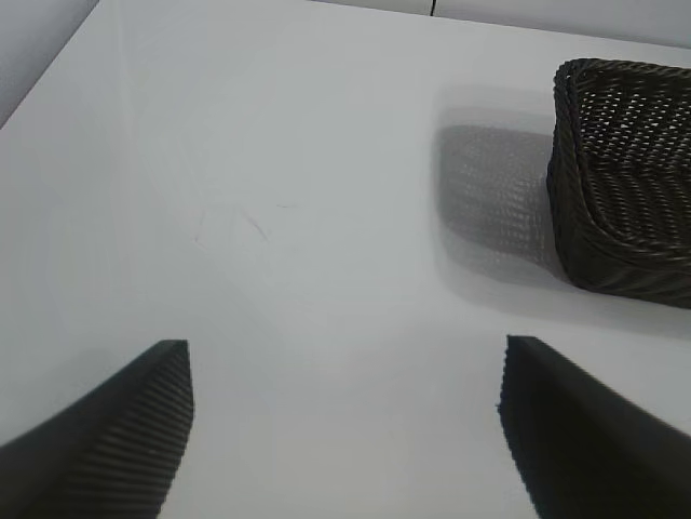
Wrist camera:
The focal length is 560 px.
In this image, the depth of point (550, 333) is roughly 41 centimetres.
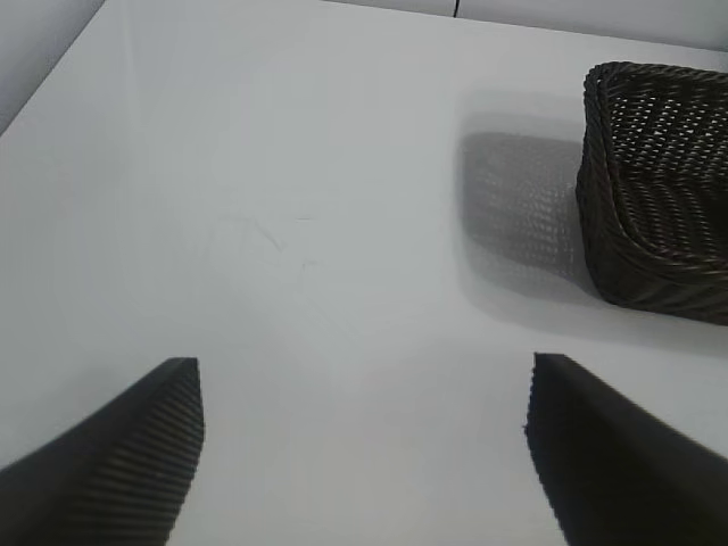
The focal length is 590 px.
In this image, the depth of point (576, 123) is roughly 56 centimetres.
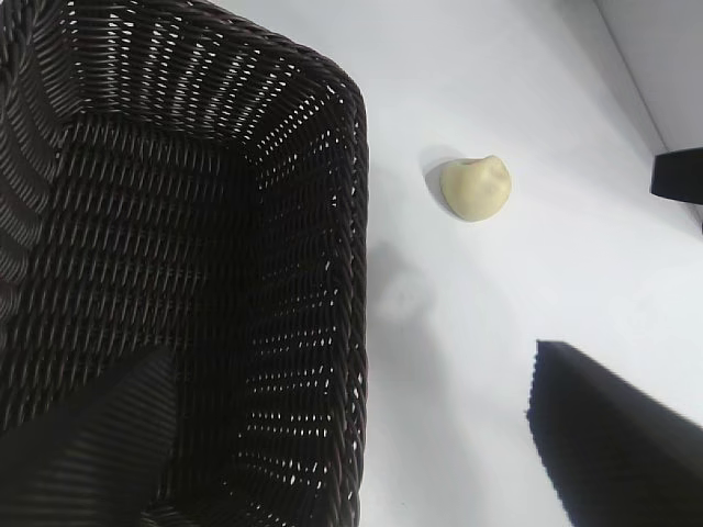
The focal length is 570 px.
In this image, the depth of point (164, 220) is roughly 37 centimetres.
